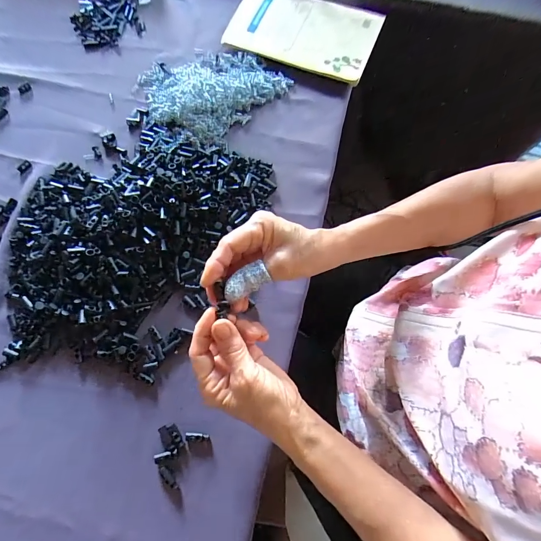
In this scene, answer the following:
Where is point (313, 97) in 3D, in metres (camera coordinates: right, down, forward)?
(0.058, -0.246, 0.482)

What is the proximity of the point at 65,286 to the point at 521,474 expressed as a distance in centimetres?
41.0

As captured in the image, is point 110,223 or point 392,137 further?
point 392,137

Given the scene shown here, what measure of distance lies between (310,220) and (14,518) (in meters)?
0.451

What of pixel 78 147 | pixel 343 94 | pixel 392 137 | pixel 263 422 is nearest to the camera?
pixel 263 422

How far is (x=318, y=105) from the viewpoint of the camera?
0.479 m

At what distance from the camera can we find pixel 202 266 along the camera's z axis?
0.385m

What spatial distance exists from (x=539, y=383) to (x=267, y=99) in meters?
0.433

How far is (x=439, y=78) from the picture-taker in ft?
2.189

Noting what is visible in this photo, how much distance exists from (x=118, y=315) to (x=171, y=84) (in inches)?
13.05

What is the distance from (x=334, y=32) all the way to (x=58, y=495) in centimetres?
68.3

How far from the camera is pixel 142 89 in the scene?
46.3 cm

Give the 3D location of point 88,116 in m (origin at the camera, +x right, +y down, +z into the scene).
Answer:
(-0.258, -0.217, 0.446)

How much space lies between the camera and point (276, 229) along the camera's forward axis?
0.939ft

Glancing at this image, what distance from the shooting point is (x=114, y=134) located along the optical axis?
1.428 feet

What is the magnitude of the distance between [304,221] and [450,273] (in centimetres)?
17.1

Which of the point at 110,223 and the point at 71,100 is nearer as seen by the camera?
the point at 110,223

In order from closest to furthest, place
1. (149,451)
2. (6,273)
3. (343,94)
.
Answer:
(149,451)
(6,273)
(343,94)

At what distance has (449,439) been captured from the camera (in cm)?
27.1

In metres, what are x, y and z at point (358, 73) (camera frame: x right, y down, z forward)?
(0.120, -0.276, 0.480)

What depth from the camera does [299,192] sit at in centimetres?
43.2

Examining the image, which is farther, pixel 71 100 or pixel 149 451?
pixel 71 100

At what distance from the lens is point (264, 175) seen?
17.03 inches
